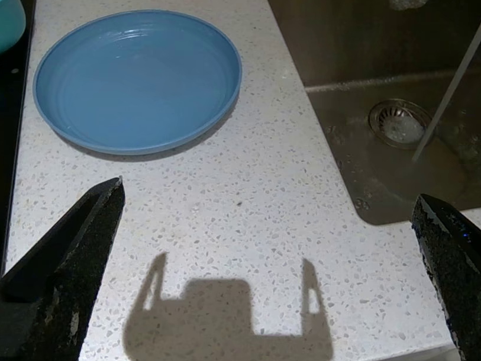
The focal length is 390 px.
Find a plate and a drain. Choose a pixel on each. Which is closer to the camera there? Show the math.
Plate: pixel (138, 80), depth ≈ 40.2 cm
Drain: pixel (398, 118), depth ≈ 70.9 cm
Comparison: 40.2 < 70.9
Closer to the camera: plate
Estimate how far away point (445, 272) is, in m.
0.103
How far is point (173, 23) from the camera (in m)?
0.431
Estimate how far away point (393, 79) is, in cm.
74.3
